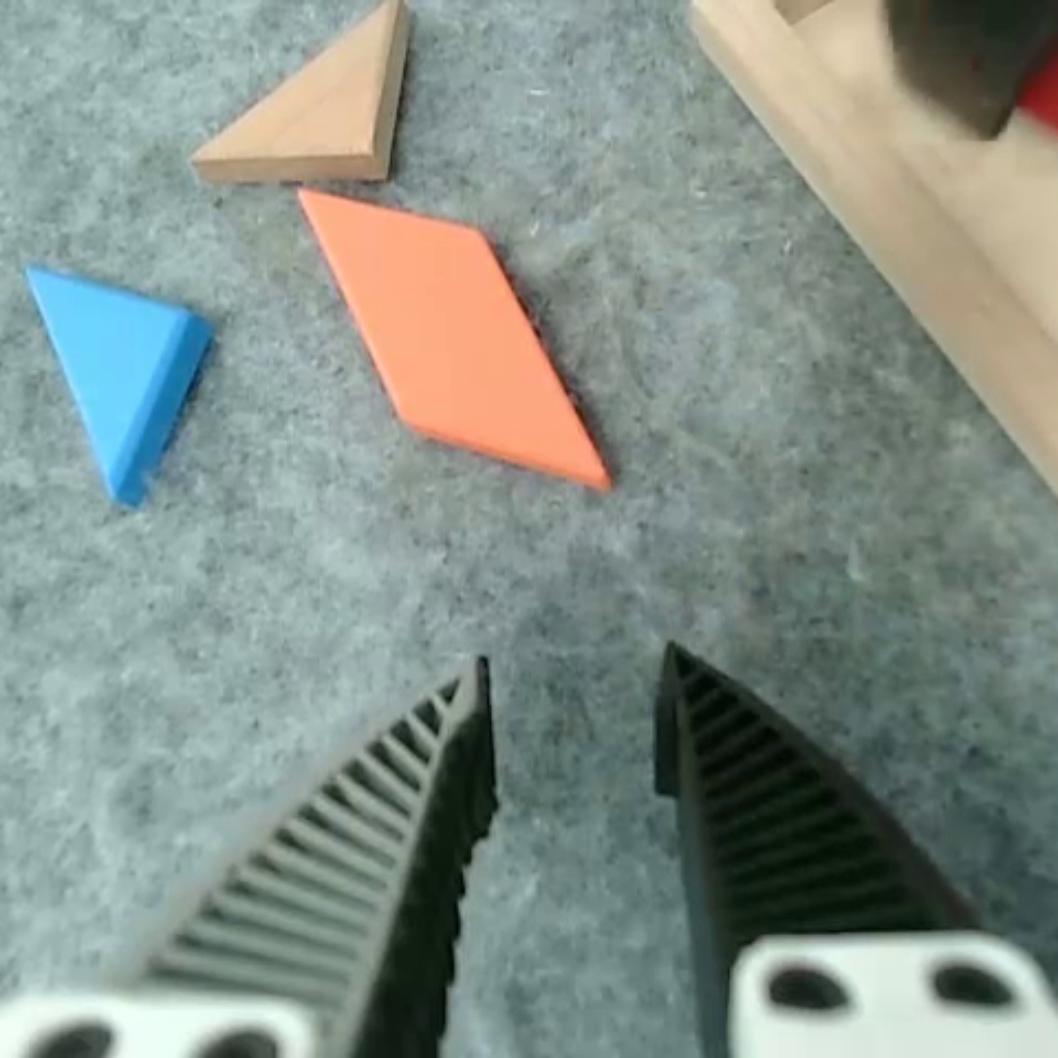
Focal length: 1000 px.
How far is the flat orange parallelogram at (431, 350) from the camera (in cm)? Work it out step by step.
Physical span ≈ 2.6 cm
Edges: (382, 376), (520, 303)
Span in the image = √((520 - 382)² + (376 - 303)²) = 156 px
Depth = focal length × physical span / span in the image = 1000 × 2.6 / 156 = 16.7 cm
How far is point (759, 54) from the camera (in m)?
0.165
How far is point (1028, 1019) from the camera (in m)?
0.069
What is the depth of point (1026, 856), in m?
0.148
